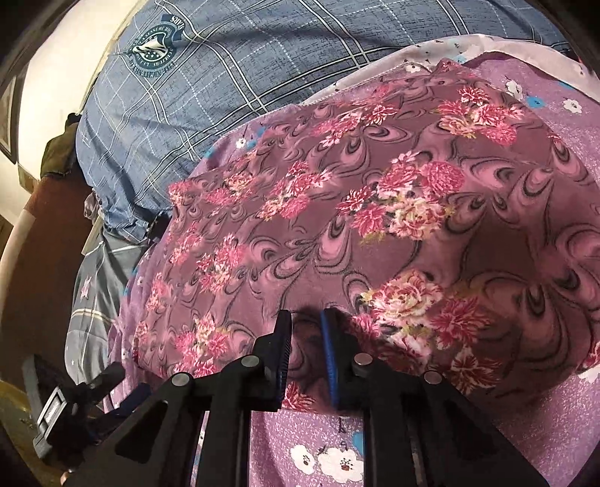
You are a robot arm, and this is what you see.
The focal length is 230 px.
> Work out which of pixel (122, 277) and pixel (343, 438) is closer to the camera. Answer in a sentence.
It looks like pixel (343, 438) is nearer.
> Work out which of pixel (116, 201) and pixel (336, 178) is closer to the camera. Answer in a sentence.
It looks like pixel (336, 178) is nearer.
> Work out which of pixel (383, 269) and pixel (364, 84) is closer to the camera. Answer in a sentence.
It looks like pixel (383, 269) is nearer.
